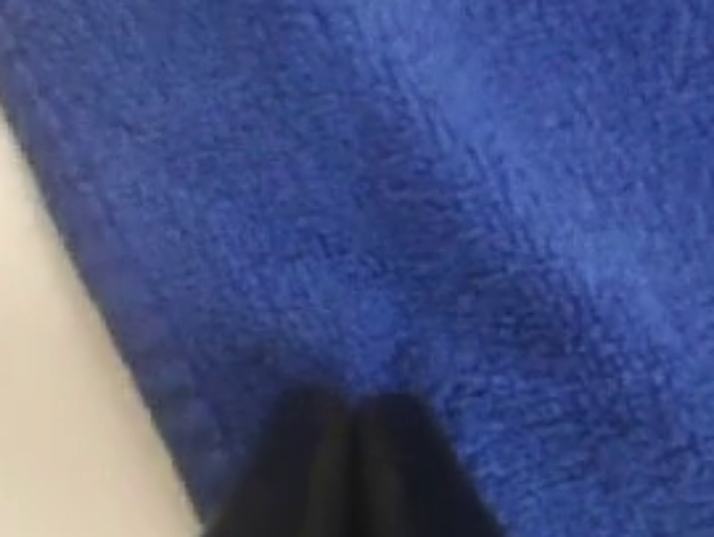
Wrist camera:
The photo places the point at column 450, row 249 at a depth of 0.12 m.
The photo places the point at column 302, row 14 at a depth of 0.12 m.
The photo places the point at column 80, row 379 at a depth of 0.12 m.
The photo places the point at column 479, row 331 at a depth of 0.12 m.
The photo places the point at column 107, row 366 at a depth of 0.12 m.
